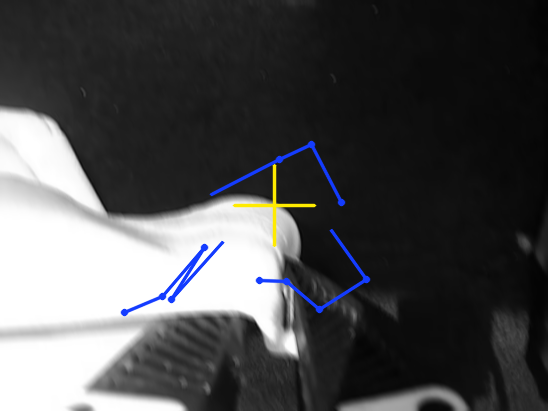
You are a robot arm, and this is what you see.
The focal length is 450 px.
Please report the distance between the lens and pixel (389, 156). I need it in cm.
17.1
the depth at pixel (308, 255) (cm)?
18.5
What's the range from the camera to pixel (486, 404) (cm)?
19.6
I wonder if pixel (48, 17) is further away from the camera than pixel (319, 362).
Yes
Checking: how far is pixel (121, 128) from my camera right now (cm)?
18.0
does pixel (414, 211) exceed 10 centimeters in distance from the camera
Yes
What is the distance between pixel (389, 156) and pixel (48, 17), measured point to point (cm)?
13.7
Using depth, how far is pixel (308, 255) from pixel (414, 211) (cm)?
4.6
